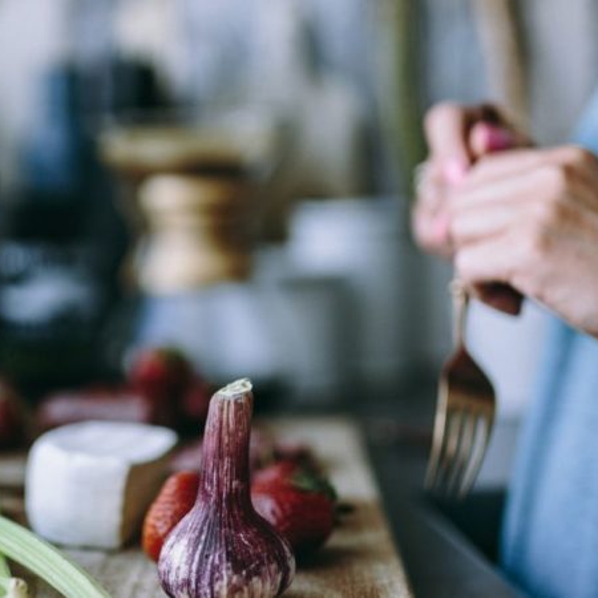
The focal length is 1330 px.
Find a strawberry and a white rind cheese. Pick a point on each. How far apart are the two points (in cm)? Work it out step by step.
Strawberry: pixel (295, 504), depth ≈ 56.6 cm
White rind cheese: pixel (95, 481), depth ≈ 58.5 cm
Offset across the image ≈ 8.8 cm
Depth offset = 58.5 - 56.6 = 1.9 cm
Straight-line distance = √(offset across the image² + depth offset²) = √(8.8² + 1.9²) = 9.0 cm
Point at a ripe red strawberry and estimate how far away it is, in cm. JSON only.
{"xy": [168, 510], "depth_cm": 55.6}
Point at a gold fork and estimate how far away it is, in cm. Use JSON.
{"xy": [460, 413], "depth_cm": 66.5}
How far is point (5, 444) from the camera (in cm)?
79.4
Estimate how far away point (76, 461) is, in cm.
58.8
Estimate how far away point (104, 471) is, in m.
0.58
